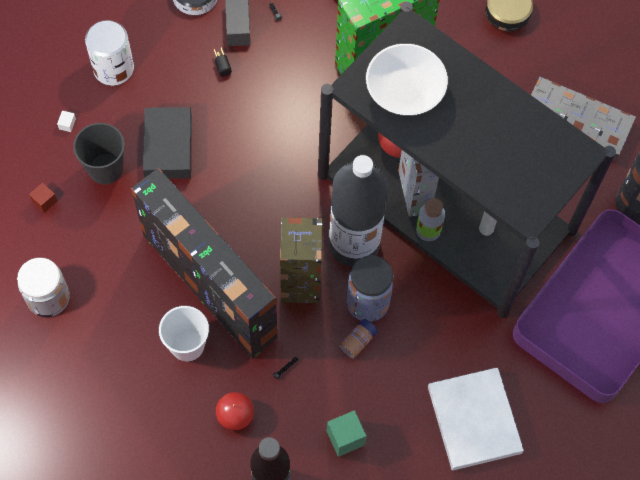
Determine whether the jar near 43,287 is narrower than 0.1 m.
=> Yes.
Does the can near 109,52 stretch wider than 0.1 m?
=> No.
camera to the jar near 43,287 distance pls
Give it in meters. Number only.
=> 2.18
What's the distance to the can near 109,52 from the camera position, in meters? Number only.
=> 2.34
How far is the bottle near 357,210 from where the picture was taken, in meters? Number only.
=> 2.10
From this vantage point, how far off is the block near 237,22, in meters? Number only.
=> 2.45
